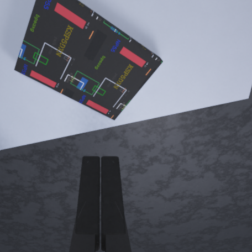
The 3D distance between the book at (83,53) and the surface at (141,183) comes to 5 ft.
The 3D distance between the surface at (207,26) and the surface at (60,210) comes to 7 ft.
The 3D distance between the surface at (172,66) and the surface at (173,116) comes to 3 ft.
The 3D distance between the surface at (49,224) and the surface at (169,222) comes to 5 ft.
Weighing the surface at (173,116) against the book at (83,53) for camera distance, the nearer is the book at (83,53).
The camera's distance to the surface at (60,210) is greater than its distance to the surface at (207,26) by 5 ft.
